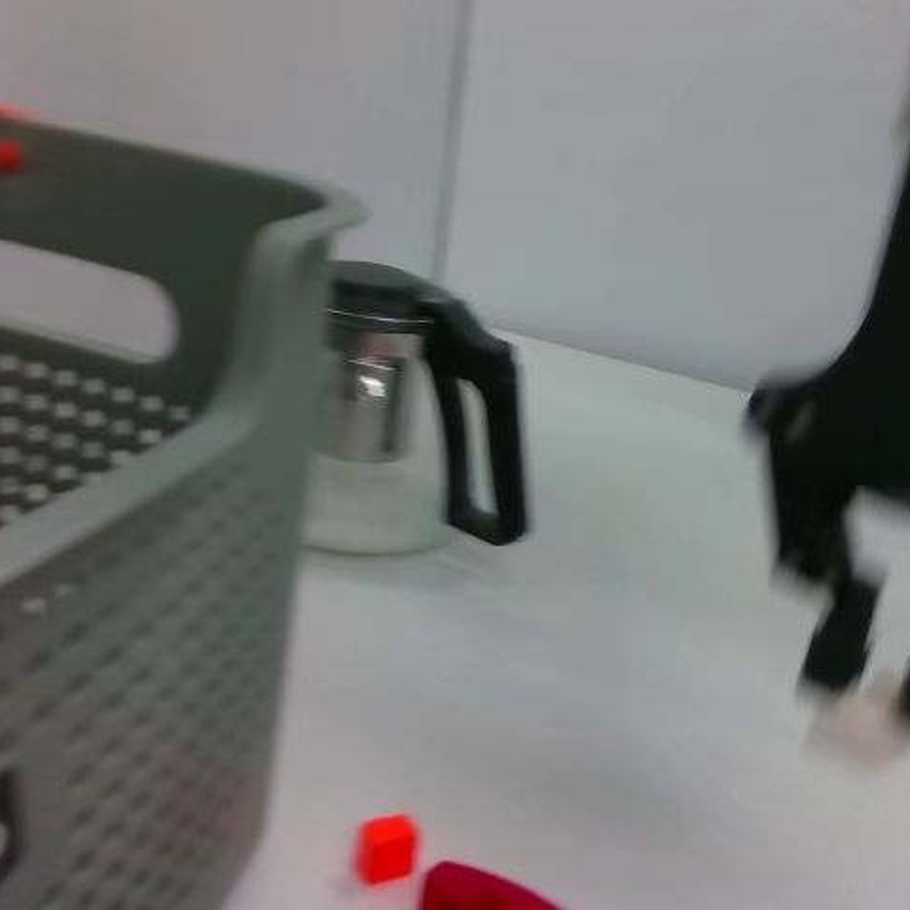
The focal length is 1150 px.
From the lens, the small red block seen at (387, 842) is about 34.1 cm away.
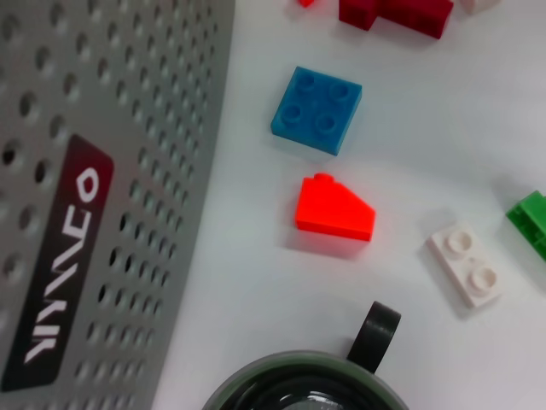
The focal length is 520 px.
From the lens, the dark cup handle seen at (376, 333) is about 17.1 cm away.
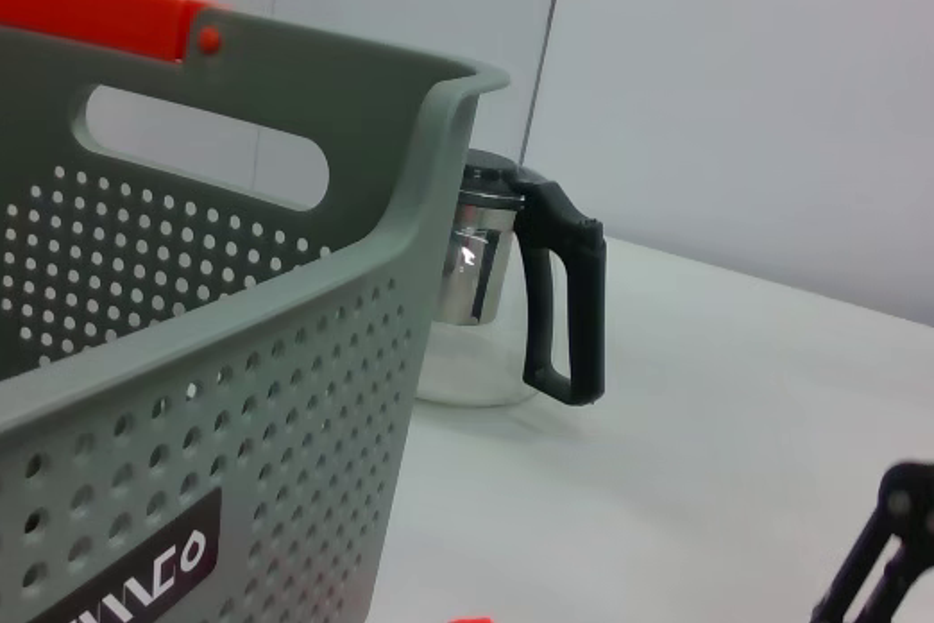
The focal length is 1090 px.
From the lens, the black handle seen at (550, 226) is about 52.0 cm away.
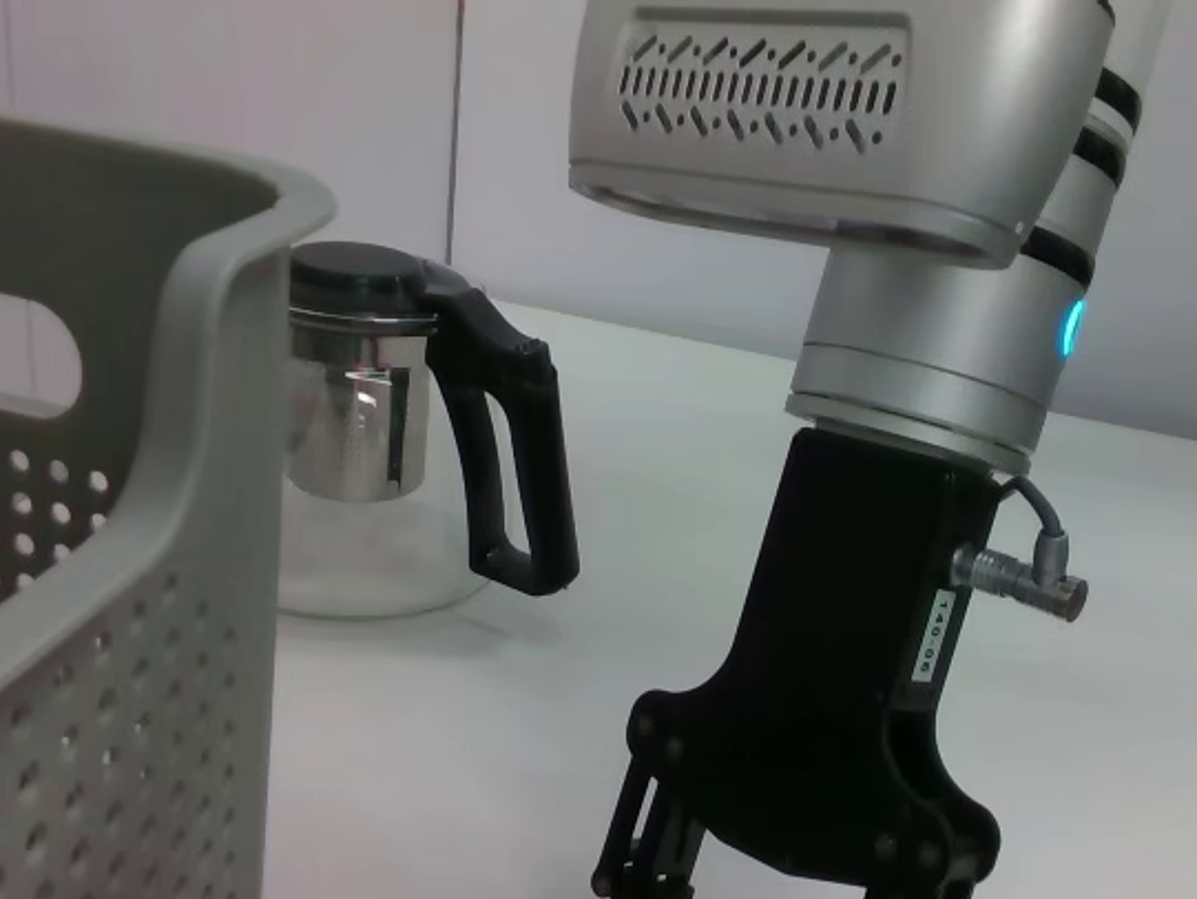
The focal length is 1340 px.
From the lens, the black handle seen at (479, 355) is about 46.1 cm away.
